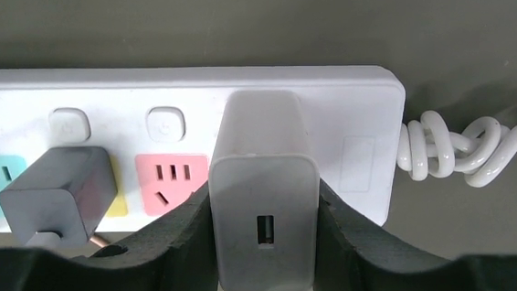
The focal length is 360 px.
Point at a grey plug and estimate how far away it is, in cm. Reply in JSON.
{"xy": [65, 192], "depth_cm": 12.9}
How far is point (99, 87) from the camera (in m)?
0.148
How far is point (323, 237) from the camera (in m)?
0.099
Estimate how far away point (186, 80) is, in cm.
15.1
